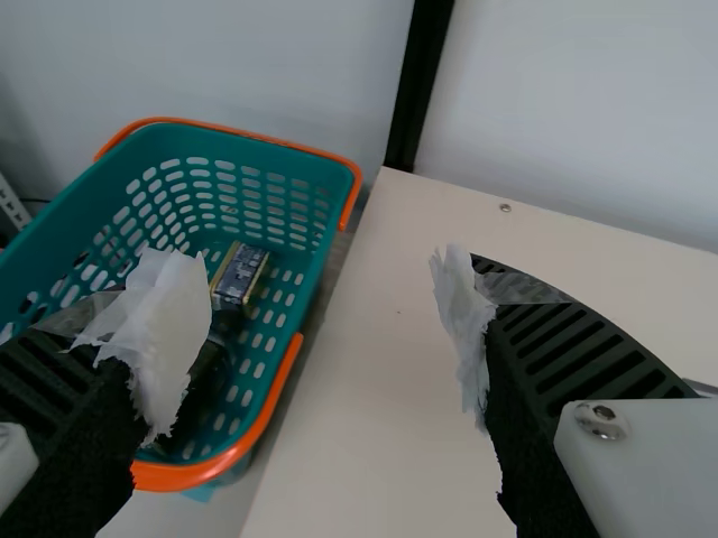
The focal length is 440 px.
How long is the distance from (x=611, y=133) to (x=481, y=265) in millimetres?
519

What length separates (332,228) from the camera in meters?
0.418

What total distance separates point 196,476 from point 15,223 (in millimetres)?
880

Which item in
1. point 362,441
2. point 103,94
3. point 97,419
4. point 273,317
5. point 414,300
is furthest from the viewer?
point 103,94

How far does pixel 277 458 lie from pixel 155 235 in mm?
340

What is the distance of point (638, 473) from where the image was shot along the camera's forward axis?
0.194 ft

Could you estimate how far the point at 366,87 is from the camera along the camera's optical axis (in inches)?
22.47

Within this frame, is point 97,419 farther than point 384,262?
No

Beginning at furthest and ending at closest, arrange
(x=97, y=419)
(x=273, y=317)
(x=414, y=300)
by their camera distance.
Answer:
(x=273, y=317), (x=414, y=300), (x=97, y=419)

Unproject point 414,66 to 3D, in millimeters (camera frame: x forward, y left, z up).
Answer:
(492, -63, 220)

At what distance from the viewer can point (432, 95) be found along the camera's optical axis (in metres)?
0.557

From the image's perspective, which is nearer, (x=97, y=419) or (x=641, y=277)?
(x=97, y=419)

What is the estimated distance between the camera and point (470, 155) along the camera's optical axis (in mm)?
603

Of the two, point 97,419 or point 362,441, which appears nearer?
point 97,419

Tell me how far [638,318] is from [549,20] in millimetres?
332

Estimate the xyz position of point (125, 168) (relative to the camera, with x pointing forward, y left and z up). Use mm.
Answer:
(484, 261, 104)

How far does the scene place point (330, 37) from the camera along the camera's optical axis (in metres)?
0.532

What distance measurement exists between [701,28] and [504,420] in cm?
52.1

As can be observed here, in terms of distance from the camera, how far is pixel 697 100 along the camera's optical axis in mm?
470

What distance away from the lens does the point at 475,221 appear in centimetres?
53.2

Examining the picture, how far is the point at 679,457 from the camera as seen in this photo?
0.060 metres

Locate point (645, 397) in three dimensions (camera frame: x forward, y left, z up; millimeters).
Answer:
(74, -49, -23)

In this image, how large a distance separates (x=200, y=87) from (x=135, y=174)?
21.1cm
